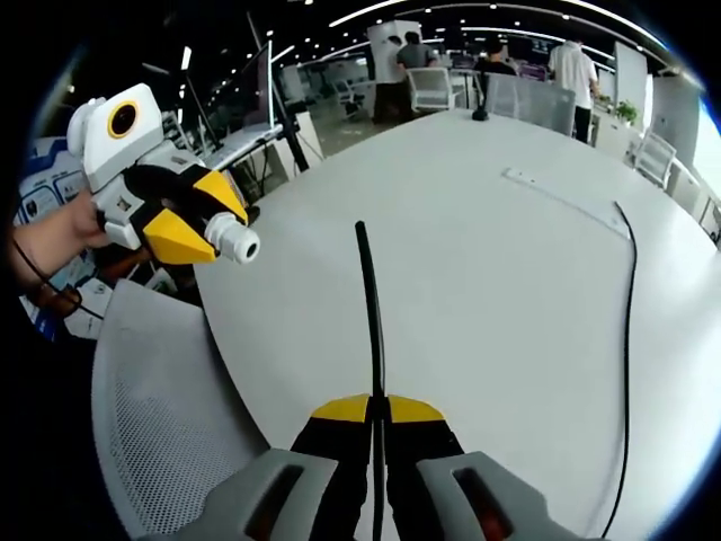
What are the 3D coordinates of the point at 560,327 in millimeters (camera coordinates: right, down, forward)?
(207, 51, 195)

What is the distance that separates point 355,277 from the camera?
30.1 centimetres

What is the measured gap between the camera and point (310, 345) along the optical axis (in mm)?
251

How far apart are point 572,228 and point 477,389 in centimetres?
30.7

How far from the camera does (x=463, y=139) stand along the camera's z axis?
0.552 m

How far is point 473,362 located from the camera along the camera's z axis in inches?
7.96

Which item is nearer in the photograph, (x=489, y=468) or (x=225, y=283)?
(x=489, y=468)

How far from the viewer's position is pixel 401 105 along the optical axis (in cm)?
267.3

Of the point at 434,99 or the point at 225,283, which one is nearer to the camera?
the point at 225,283

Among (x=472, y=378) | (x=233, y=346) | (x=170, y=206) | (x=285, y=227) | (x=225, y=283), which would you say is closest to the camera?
(x=170, y=206)

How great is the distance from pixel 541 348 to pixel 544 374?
2.8 cm

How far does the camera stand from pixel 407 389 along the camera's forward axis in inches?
7.92

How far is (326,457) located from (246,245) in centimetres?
9.8

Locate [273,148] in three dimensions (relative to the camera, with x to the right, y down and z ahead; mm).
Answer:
(-814, -1108, 1662)

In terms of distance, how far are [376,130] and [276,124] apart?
3.082 m

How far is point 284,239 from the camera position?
15.45 inches

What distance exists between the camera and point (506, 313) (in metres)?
0.224
